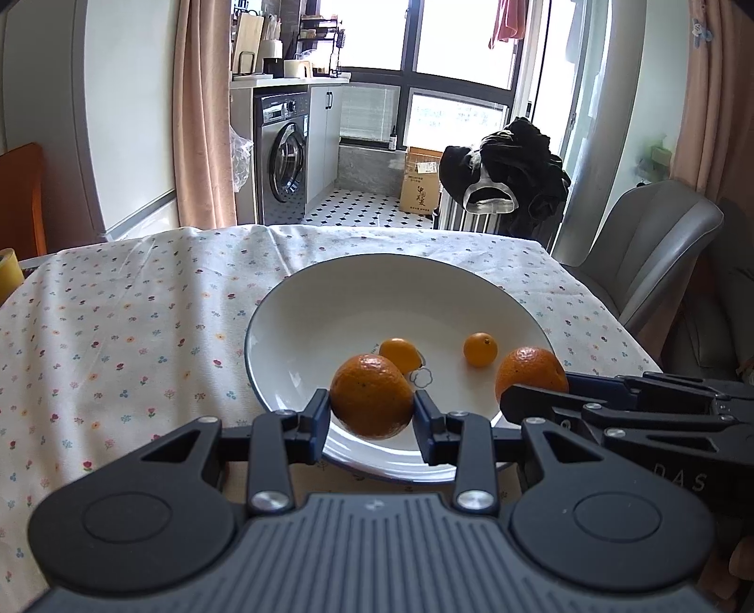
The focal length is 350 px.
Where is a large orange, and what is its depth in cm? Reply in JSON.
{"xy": [370, 394], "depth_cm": 13.4}
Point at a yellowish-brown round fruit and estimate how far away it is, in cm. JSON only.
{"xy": [396, 350], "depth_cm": 23.0}
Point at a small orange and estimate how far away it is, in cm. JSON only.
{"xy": [480, 348], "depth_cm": 24.2}
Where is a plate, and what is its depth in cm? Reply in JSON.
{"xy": [336, 309], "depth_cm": 26.9}
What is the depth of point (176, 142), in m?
0.86
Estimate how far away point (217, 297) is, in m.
0.29
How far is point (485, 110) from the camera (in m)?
2.22
